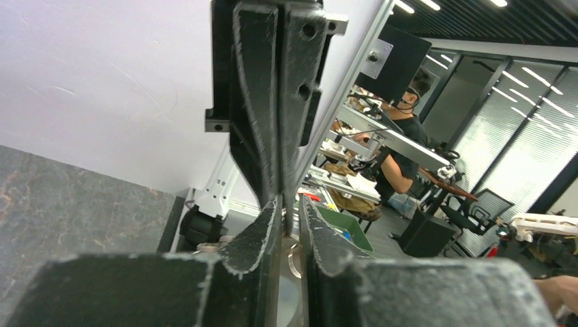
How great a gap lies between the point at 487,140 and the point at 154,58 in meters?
4.649

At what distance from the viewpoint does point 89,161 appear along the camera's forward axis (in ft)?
2.615

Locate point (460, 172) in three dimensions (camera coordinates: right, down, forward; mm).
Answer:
(2464, 127, 4326)

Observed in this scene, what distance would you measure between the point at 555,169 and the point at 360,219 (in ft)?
10.473

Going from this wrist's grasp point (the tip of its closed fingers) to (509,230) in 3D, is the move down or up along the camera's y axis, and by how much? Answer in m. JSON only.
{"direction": "down", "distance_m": 0.139}

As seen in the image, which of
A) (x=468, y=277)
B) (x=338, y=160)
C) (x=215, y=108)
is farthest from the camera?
(x=338, y=160)

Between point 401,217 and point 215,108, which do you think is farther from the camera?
point 401,217

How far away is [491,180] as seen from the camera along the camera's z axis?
396.8 centimetres

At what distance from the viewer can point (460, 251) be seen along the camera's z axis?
3714 mm

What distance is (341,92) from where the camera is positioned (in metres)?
0.828

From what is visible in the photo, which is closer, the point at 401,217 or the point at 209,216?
the point at 209,216

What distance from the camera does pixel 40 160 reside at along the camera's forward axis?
2.325 feet

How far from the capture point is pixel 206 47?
2.424ft

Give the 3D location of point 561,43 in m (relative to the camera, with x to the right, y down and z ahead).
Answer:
(3.322, -1.491, 3.615)

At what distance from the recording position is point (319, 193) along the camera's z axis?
1.279 metres

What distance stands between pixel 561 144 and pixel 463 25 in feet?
7.147

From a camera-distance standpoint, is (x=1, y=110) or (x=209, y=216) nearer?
(x=209, y=216)

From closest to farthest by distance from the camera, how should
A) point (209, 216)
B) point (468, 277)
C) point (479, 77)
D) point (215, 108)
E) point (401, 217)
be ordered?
point (468, 277) → point (215, 108) → point (209, 216) → point (401, 217) → point (479, 77)

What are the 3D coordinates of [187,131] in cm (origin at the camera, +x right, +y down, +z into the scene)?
(-29.4, -9.0, 81.5)

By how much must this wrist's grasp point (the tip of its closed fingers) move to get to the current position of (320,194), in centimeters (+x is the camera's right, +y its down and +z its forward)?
(11.6, 11.3, 113.0)

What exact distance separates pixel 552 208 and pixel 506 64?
212.6 centimetres

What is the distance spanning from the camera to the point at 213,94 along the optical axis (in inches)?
7.78

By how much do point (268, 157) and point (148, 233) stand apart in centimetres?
60.9

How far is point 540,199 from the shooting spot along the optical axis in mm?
3408

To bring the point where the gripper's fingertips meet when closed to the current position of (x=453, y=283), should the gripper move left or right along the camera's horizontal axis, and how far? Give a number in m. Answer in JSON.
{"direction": "right", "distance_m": 0.019}

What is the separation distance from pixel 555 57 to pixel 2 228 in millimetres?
5134

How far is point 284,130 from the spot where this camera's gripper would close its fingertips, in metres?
0.040
